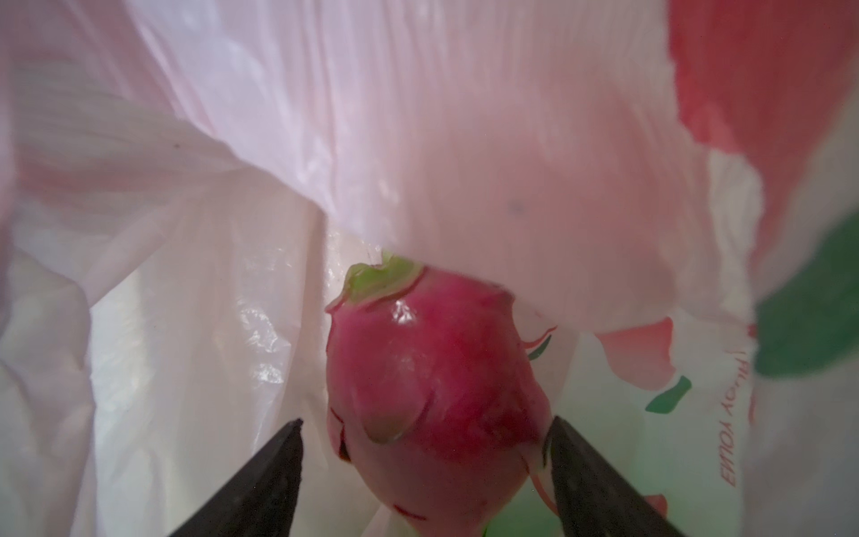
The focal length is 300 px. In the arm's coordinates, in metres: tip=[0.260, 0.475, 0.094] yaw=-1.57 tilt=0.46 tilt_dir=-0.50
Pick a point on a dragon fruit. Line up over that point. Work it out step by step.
Dragon fruit: at (440, 415)
Where the gripper would land: (425, 435)
Offset right in the image ≈ 0.003 m
Offset up in the image ≈ 0.009 m
Image right, in the arm's axes = (cos(yaw), sin(yaw)) = (cos(-1.57), sin(-1.57)) = (0.001, -1.000)
Image up, in the arm's axes = (-sin(yaw), cos(yaw)) = (1.000, 0.001)
Move = offset right × image right + offset up × image up = 0.003 × (0.001, -1.000) + 0.009 × (1.000, 0.001) = (0.009, -0.003) m
Goal = tip + move = (0.260, 0.475) + (0.009, -0.003) = (0.269, 0.472) m
Distance to move = √(0.009² + (-0.003)²) = 0.009 m
Already lined up (within 0.02 m)? 0.009 < 0.02, so yes
